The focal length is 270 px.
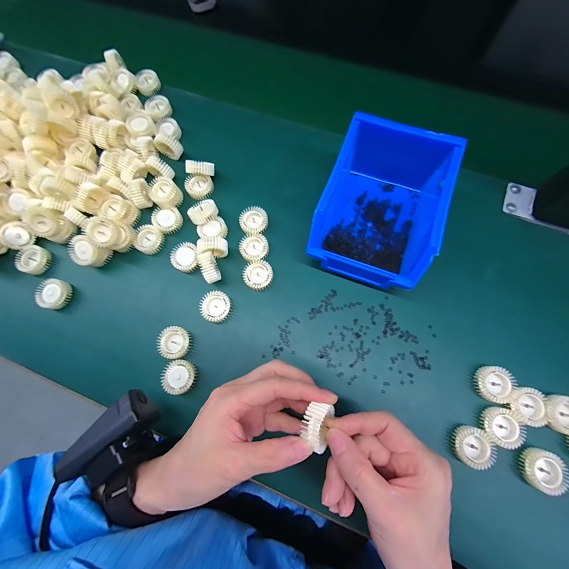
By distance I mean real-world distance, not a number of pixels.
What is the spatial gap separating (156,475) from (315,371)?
15.1 centimetres

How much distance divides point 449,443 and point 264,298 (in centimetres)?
21.9

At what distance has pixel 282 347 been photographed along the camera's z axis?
0.275 meters

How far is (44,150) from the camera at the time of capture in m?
0.319

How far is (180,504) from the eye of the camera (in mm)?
186

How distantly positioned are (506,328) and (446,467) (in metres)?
0.171

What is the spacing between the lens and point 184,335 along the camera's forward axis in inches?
10.81

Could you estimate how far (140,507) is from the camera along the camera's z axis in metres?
0.186

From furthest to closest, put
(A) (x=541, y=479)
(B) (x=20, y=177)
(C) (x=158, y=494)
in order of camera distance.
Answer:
1. (B) (x=20, y=177)
2. (A) (x=541, y=479)
3. (C) (x=158, y=494)

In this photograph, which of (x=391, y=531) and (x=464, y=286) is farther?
(x=464, y=286)

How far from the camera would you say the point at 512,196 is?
306 mm

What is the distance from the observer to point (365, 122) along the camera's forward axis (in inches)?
10.28

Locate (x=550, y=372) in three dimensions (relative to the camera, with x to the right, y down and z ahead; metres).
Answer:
(0.255, 0.085, 0.260)

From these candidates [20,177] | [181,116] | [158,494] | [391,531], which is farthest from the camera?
[181,116]

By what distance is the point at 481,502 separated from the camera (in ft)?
0.752

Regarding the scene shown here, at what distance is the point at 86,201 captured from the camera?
0.294 metres

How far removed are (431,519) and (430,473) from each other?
24 millimetres

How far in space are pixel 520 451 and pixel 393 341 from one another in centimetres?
14.0

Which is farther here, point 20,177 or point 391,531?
point 20,177

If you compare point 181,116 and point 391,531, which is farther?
point 181,116

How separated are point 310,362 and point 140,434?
15.4cm

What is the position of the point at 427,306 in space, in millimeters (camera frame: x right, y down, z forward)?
(148, 23, 279)

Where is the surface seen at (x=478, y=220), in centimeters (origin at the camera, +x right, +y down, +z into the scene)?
(21.5, -7.1, 30.0)
